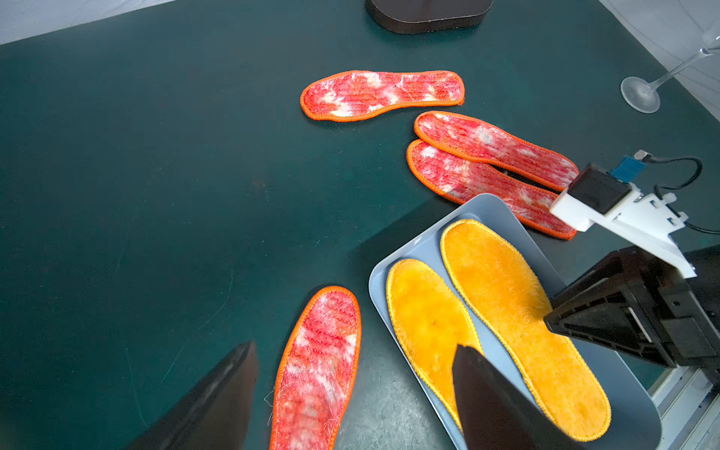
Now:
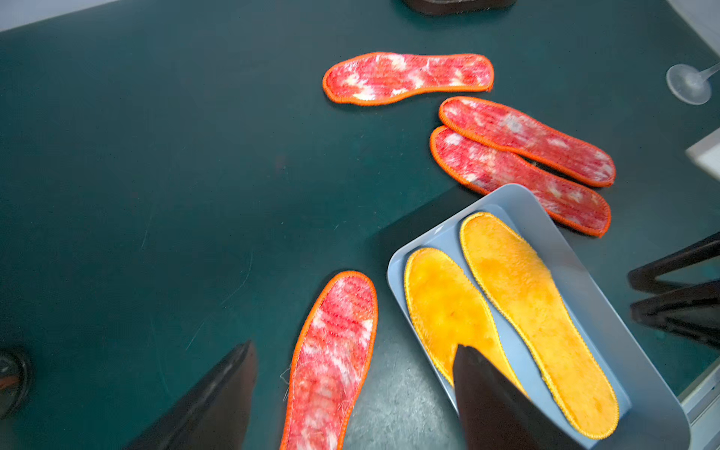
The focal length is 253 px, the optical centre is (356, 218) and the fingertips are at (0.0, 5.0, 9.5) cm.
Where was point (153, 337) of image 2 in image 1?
[128, 366]
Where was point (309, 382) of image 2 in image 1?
[294, 403]
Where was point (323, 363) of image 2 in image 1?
[307, 382]
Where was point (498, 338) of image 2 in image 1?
[480, 345]
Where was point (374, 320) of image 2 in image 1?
[358, 335]
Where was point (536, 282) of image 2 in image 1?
[519, 289]
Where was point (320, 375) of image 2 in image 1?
[305, 394]
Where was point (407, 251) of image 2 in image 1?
[388, 263]
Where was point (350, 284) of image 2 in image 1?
[333, 299]
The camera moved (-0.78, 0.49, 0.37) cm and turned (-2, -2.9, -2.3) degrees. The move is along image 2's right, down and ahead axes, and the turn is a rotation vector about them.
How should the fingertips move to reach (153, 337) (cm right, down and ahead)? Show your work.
Same point in image 1: (128, 366)
Lens distortion: small
Corrected for the turn = (128, 366) rotated by (2, 2.9, 2.3) degrees = (149, 340)
Shift in x = 149 - 153 = -4 px, too small to triangulate
Depth by eye ~ 24.3 cm
Right of the camera ~ -19.6 cm
Down from the camera ~ 10.8 cm
From the fingertips = (right, down, depth) - fingertips = (-19.6, 10.8, 24.3) - (0.0, 5.0, 9.5) = (-19.6, 5.8, 14.8) cm
Would closing now pinch that exact spot? no
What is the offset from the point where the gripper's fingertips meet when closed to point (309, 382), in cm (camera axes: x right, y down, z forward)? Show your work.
Same point in image 1: (294, 403)
Lens distortion: small
Corrected for the turn = (294, 403) rotated by (2, 2.9, 2.3) degrees = (302, 386)
Shift in x = 302 - 309 = -7 px, too small to triangulate
Depth by eye ~ 23.8 cm
Right of the camera ~ -4.4 cm
Down from the camera ~ 14.6 cm
From the fingertips = (right, down, depth) - fingertips = (-4.4, 14.6, 23.8) - (0.0, 5.0, 9.5) = (-4.4, 9.6, 14.3) cm
Would closing now pinch that exact spot? no
